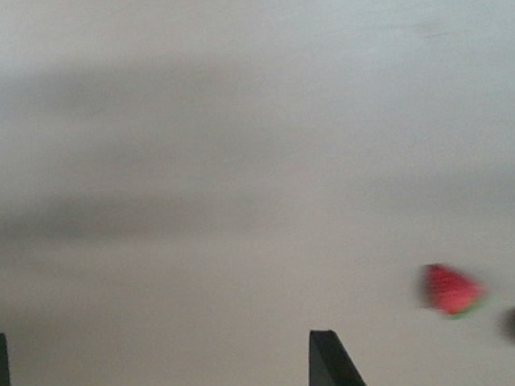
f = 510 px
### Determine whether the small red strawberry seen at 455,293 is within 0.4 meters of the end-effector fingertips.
yes

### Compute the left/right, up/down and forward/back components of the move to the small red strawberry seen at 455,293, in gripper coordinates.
right: 0.191 meters, down: 0.056 meters and forward: 0.173 meters

